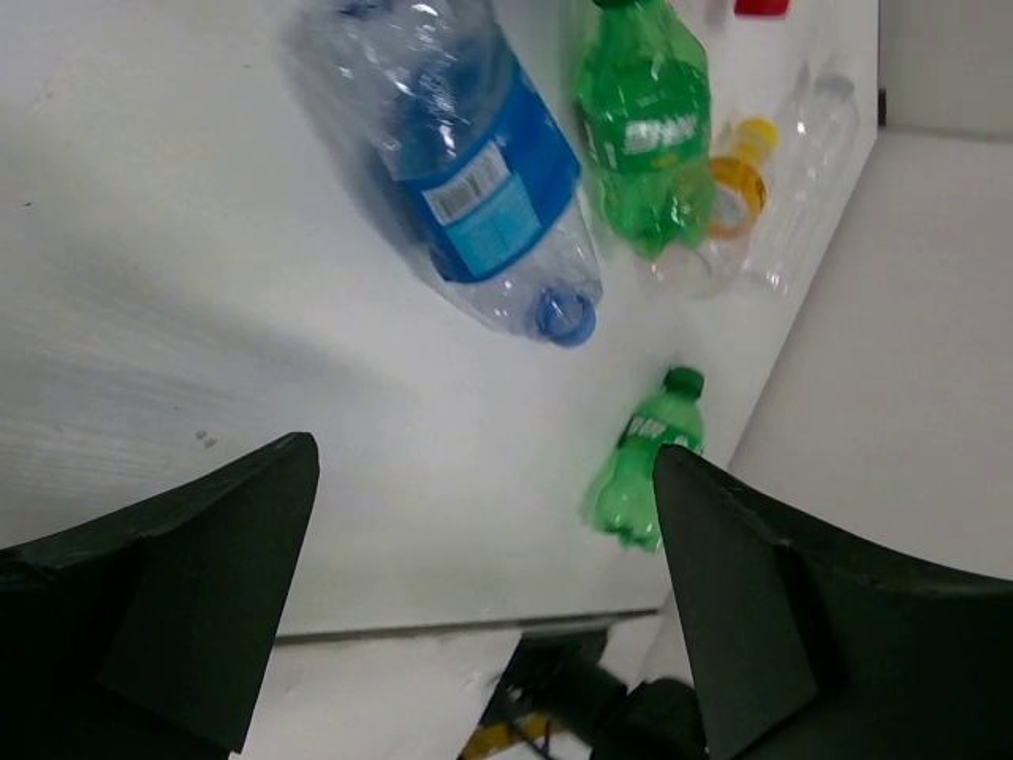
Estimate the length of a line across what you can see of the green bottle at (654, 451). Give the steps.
Real size ≈ 15.6 cm
Edge pixels: (616, 534), (692, 369)
Size in pixels = √((692 − 616)² + (534 − 369)²) = 182 px
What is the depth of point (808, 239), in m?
0.74
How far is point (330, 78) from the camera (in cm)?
21.4
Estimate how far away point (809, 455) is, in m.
0.78
